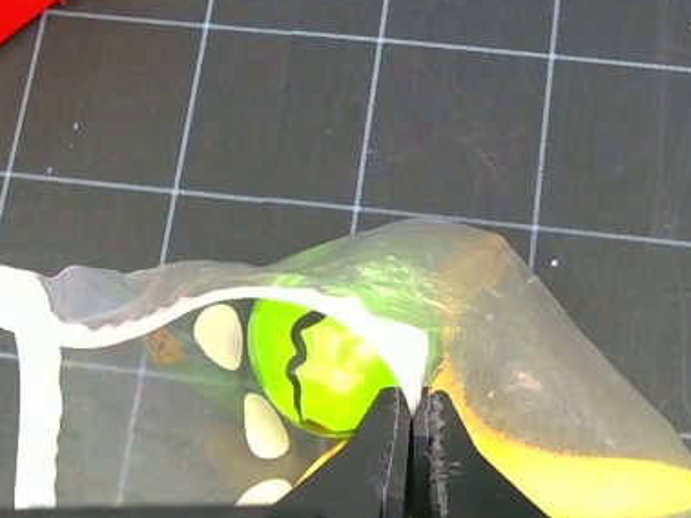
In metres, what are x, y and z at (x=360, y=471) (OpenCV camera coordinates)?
(0.002, 0.029, 0.097)

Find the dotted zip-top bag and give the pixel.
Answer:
[551, 354]

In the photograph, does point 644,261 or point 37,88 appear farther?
point 37,88

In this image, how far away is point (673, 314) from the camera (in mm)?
381

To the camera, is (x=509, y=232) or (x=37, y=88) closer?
(x=509, y=232)

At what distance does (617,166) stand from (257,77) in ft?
0.73

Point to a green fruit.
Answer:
[310,367]

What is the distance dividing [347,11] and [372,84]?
2.02 inches

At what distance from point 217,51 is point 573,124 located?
0.22 m

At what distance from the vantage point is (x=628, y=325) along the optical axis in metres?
0.38

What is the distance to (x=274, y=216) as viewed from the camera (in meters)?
0.43

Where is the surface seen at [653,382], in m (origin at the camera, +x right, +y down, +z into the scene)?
(0.170, 0.067, 0.374)

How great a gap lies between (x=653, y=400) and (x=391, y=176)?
19.6 cm

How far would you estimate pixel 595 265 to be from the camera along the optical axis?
395mm

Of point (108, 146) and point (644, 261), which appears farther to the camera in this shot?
point (108, 146)

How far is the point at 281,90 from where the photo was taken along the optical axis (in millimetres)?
448

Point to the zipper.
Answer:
(31,418)

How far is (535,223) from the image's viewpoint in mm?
406

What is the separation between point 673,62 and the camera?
16.47 inches

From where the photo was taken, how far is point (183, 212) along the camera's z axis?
0.44 meters
